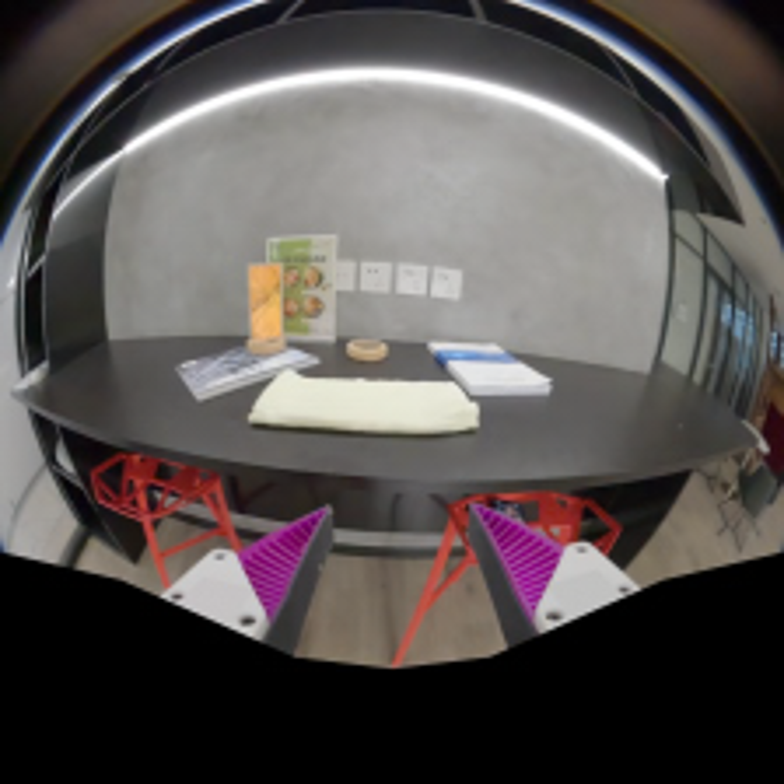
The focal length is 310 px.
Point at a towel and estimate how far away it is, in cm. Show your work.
Pixel: (288, 400)
Endpoints: (261, 398), (478, 412)
Span in pixels = √((478 - 261)² + (412 - 398)²) = 217 px
Actual span ≈ 37.3 cm
Distance = focal length · actual span / span in pixels = 310 · 37.3 / 217 = 53.3 cm
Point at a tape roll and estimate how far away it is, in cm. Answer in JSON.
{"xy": [358, 348], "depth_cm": 79.0}
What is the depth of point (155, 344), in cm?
81.9
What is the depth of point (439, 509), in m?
1.312
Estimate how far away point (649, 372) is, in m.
0.937
